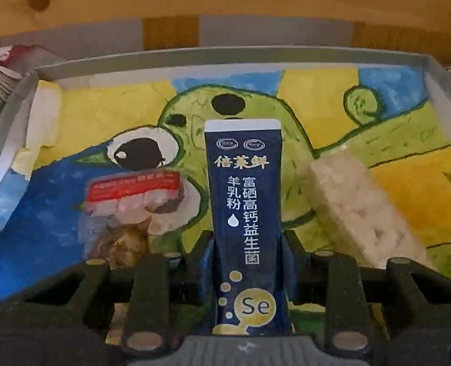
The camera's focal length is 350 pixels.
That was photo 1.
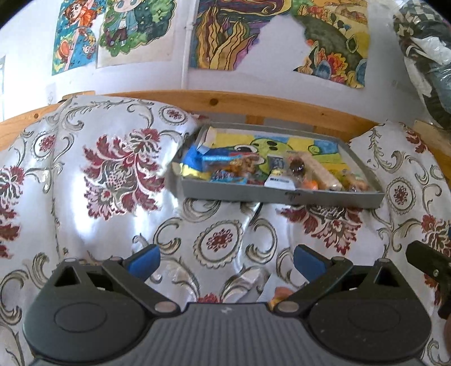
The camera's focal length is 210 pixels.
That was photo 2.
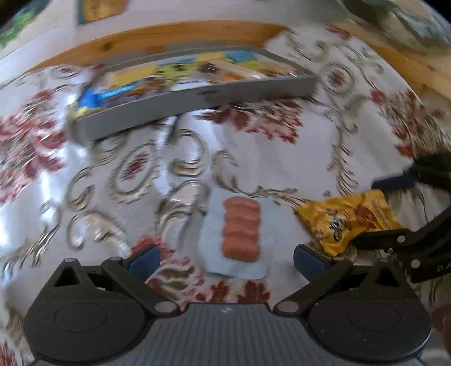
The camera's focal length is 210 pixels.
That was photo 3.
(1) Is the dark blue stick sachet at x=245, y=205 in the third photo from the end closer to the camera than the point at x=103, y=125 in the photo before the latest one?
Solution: yes
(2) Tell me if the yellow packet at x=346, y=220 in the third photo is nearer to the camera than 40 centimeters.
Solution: yes
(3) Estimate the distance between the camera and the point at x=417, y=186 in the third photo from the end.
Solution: roughly 22 centimeters
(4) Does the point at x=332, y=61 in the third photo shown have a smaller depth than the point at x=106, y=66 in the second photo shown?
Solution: yes
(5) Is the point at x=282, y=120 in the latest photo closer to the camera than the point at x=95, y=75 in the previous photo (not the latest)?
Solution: yes
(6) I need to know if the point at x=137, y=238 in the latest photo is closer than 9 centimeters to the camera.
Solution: no
